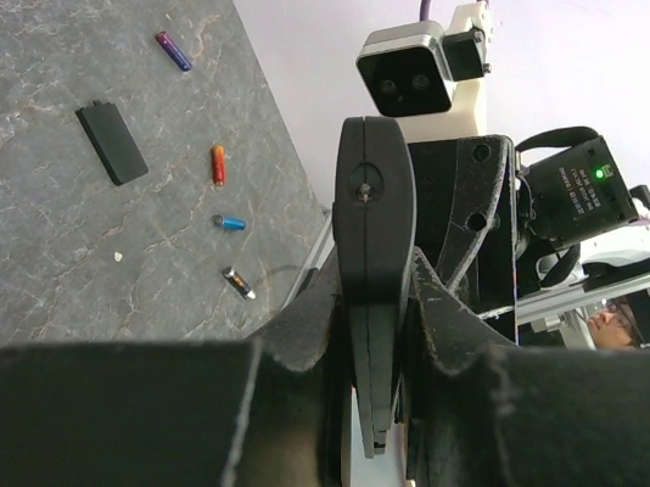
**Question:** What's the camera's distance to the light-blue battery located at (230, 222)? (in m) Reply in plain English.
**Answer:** The estimated depth of the light-blue battery located at (230, 222) from the camera is 0.46 m.

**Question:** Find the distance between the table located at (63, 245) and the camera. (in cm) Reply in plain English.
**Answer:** Seen from the camera, the table located at (63, 245) lies at a depth of 27 cm.

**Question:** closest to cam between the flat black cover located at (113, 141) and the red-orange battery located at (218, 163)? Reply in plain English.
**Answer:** For the flat black cover located at (113, 141) versus the red-orange battery located at (218, 163), closer to the camera is the flat black cover.

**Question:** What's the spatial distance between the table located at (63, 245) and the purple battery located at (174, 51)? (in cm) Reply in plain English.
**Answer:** The table located at (63, 245) and the purple battery located at (174, 51) are 26 cm apart.

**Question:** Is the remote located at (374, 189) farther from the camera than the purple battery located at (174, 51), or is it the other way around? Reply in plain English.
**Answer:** Looking at the remote located at (374, 189) and the purple battery located at (174, 51), the one further back is the purple battery.

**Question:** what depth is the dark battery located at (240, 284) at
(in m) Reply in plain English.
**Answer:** From the viewpoint of this photo, the dark battery located at (240, 284) is 0.44 m away.

